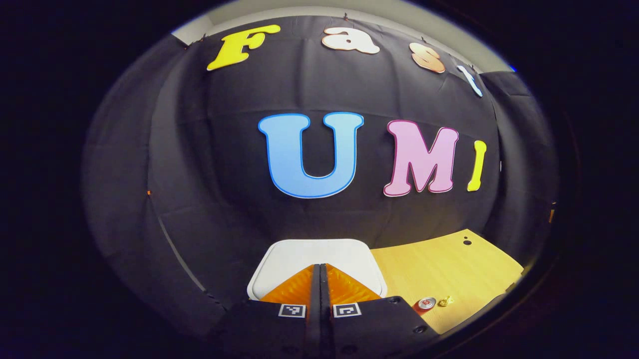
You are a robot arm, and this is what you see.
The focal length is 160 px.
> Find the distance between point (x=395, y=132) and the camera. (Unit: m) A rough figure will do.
The depth is 0.49 m.
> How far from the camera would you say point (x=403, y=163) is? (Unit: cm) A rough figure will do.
It's about 52 cm away.
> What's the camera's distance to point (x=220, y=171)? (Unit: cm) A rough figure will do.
Roughly 51 cm.
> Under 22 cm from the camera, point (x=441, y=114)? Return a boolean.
false
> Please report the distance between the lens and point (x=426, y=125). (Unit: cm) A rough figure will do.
I'd estimate 47 cm.
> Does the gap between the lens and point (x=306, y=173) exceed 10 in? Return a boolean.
true
